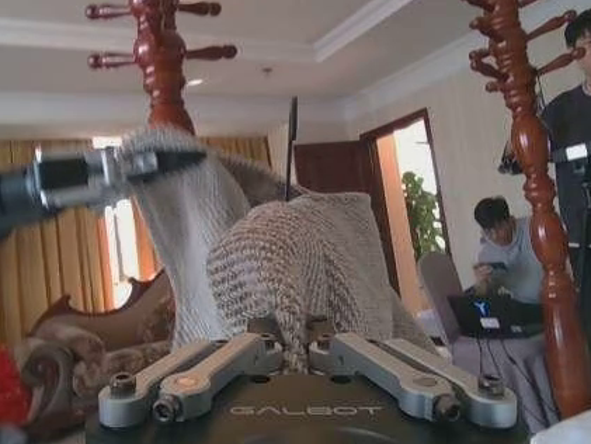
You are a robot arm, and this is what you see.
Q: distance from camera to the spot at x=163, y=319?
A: 4.59 m
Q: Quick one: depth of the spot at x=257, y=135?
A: 5.84 m
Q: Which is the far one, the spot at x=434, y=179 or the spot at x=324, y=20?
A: the spot at x=434, y=179
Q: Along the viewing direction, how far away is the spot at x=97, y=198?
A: 0.39 m
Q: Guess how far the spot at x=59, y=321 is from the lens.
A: 4.26 m
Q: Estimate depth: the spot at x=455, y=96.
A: 4.59 m
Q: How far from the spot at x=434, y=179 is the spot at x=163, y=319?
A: 2.67 m
